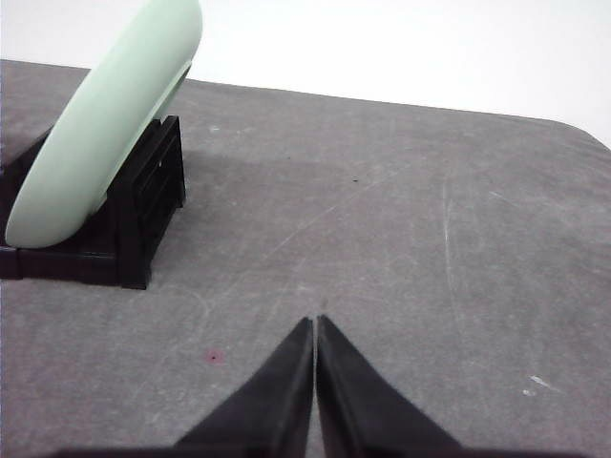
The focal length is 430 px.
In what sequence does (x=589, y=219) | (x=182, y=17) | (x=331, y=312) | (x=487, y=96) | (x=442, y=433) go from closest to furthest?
(x=442, y=433) → (x=182, y=17) → (x=331, y=312) → (x=589, y=219) → (x=487, y=96)

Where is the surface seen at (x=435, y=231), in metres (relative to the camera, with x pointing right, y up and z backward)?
(0.110, -0.003, -0.388)

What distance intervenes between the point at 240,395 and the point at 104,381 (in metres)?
0.185

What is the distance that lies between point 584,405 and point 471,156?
0.352 metres

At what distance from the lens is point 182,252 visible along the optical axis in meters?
0.326

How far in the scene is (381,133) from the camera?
578 millimetres

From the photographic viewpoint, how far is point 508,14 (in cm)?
61.1

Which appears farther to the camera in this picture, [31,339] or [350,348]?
[31,339]

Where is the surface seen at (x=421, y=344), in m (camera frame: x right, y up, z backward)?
(0.068, -0.074, -0.275)

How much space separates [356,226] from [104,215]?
20.0cm

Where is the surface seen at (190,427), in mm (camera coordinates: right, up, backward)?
(-61, -99, -214)

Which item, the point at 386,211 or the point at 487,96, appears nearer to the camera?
the point at 386,211

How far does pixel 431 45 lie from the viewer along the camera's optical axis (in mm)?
639

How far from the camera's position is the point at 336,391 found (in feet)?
0.271

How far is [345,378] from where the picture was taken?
0.087 m

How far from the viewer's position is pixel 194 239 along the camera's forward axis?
0.341 m

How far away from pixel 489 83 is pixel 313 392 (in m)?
0.663

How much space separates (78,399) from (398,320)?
0.191 m

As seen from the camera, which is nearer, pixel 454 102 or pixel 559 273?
pixel 559 273

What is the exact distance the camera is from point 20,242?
0.783 feet

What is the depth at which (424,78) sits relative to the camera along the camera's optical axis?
663 mm

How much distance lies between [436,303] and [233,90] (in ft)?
1.613

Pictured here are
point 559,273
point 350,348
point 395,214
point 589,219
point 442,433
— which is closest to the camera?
point 442,433
